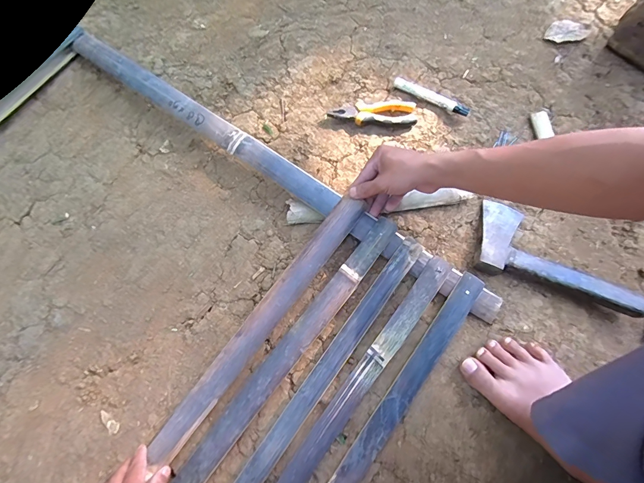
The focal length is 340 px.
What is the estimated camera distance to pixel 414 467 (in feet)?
1.521

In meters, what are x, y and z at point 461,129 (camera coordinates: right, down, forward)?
(0.248, -0.199, 0.607)

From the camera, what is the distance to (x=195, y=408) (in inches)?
18.18

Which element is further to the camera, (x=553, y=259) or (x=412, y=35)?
(x=412, y=35)

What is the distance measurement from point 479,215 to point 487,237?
0.155 feet

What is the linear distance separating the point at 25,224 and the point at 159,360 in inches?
13.64

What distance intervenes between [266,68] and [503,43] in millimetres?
474

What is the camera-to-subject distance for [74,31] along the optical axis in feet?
2.187

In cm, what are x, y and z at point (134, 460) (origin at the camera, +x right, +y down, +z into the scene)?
(-23.7, 27.7, 43.3)

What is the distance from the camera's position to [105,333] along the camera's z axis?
21.06 inches

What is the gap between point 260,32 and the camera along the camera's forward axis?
2.294ft

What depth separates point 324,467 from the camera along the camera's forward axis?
466 millimetres

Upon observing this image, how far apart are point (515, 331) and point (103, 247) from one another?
2.182ft

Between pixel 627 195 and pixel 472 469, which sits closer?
pixel 627 195

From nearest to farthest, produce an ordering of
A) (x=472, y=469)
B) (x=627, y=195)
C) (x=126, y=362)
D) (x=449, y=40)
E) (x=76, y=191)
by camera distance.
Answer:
1. (x=627, y=195)
2. (x=472, y=469)
3. (x=126, y=362)
4. (x=76, y=191)
5. (x=449, y=40)

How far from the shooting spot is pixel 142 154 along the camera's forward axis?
620 millimetres

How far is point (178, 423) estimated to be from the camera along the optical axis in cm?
46.0

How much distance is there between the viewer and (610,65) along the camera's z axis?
0.650 m

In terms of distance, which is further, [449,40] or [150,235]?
[449,40]

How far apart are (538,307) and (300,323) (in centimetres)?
36.0

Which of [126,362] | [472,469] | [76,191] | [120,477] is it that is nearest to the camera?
[120,477]

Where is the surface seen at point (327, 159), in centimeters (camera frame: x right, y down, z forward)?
(1.1, -14.6, 60.6)

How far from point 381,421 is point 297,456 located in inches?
4.87
